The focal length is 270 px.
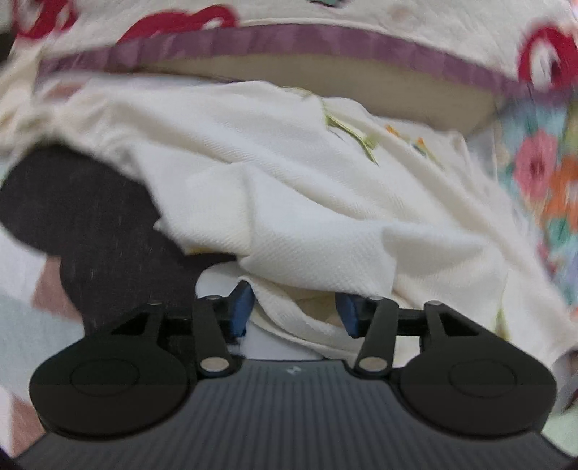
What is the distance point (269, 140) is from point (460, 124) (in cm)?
46.2

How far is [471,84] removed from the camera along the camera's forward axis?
1.196 feet

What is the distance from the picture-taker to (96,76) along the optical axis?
30.6 centimetres

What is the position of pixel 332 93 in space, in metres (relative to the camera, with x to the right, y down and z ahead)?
(0.064, -0.235, 0.405)

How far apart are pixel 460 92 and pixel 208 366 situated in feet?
1.800

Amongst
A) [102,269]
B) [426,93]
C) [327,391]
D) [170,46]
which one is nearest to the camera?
[327,391]

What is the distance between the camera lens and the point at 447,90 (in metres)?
0.384

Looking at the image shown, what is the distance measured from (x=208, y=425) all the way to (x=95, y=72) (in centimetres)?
50.8

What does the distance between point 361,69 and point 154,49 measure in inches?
12.98

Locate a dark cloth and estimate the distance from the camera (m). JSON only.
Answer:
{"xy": [90, 224], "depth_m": 0.173}

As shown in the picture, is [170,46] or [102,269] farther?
[170,46]

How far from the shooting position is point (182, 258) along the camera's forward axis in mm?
183

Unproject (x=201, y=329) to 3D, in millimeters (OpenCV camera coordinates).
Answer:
(-29, 29, 80)

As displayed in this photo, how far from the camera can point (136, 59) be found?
31.0 cm

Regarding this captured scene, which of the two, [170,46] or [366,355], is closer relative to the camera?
[366,355]

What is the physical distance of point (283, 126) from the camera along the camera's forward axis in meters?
0.226

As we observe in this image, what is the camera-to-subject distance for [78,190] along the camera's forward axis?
0.187m

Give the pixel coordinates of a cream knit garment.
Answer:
[289, 188]

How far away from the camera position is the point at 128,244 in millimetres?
177
